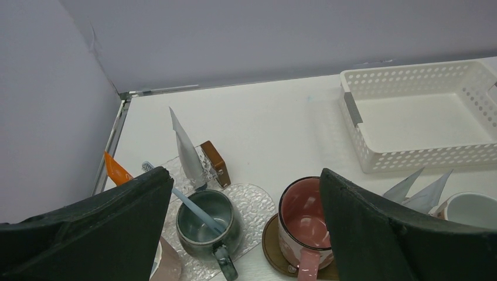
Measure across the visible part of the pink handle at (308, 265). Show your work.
True size ~ 1.9 cm
Edges: (299, 264), (318, 266)
Size in the image = sqrt((318 - 299)**2 + (266 - 264)**2) = 19 px
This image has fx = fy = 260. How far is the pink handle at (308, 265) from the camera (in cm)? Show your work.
Depth = focal length * true size / size in the image = 260 * 1.9 / 19 = 26.0 cm
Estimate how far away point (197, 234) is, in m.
0.37
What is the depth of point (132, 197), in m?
0.10
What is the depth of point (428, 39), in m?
0.61
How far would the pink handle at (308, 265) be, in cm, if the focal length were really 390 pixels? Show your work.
Depth = focal length * true size / size in the image = 390 * 1.9 / 19 = 39.0 cm
